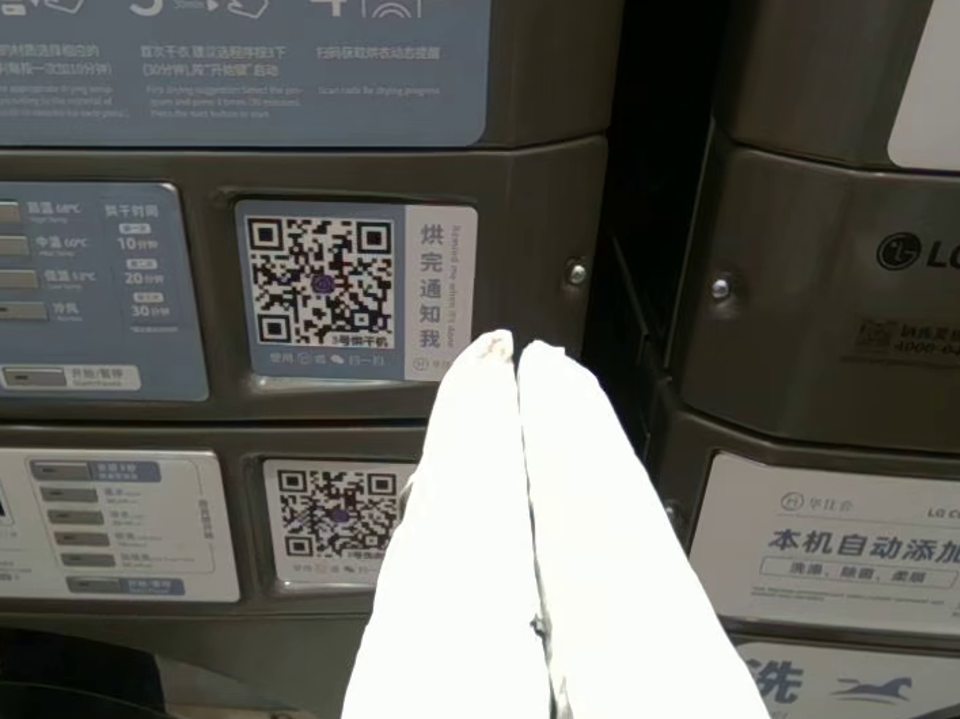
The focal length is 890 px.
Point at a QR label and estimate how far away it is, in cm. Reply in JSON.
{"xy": [333, 498], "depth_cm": 46.0}
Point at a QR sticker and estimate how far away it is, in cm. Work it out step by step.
Position in the image: (321, 261)
Endpoints: (251, 280), (394, 283)
Span in pixels = √((394 - 251)² + (283 - 280)²) = 143 px
Physical span ≈ 6.1 cm
Distance from the camera = focal length · physical span / span in pixels = 890 · 6.1 / 143 = 38.0 cm
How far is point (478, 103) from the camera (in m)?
0.34
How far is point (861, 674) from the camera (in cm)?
51.0
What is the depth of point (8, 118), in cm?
33.9
